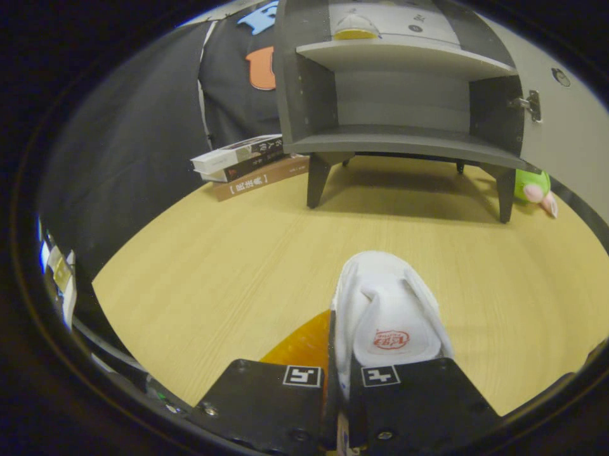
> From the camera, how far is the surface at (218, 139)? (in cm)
82.4 cm.
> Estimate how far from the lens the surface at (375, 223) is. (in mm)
304 mm.
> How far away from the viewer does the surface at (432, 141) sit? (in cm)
22.9 cm.
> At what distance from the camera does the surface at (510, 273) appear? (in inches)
6.1 in.
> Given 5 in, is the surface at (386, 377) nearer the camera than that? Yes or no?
Yes.
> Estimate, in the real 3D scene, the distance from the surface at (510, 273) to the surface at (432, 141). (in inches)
9.2 in.
